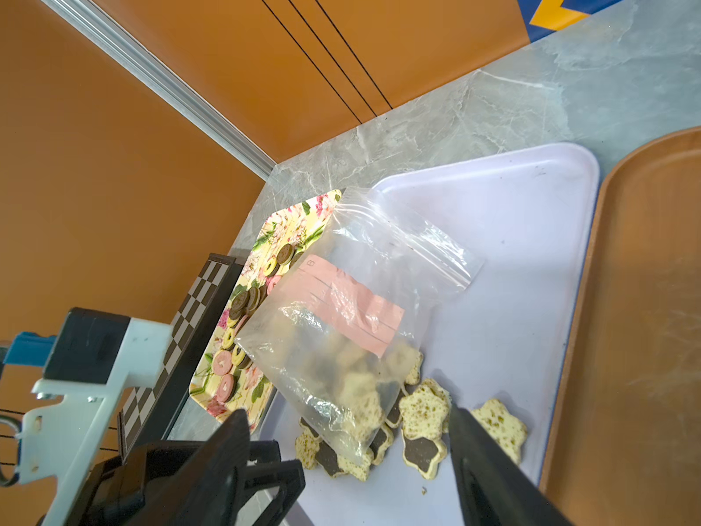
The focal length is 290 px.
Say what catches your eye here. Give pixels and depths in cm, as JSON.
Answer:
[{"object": "bag", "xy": [348, 318], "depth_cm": 20.7}, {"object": "cookies", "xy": [425, 410], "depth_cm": 18.4}]

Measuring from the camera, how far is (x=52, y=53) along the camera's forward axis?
51.9 cm

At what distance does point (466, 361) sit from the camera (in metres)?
0.196

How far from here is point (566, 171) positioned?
20.8 centimetres

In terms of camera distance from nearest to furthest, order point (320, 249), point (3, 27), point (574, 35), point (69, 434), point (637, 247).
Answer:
point (69, 434) < point (637, 247) < point (320, 249) < point (574, 35) < point (3, 27)

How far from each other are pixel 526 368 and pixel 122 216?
2.347 ft

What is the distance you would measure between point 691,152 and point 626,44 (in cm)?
12.2

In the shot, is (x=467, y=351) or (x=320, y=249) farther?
(x=320, y=249)

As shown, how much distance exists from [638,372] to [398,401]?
12.8cm

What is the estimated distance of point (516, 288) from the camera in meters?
0.195

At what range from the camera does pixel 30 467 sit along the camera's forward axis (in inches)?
5.31

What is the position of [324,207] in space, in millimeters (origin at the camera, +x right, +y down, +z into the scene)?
(-38, -77, 433)

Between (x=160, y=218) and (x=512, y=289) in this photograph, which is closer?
(x=512, y=289)

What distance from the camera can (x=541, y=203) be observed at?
8.26 inches

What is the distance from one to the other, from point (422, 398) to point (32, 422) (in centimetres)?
20.1

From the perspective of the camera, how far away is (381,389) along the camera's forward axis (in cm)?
20.2

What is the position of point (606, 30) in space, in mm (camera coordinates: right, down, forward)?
(215, -182, 244)

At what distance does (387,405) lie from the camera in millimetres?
198
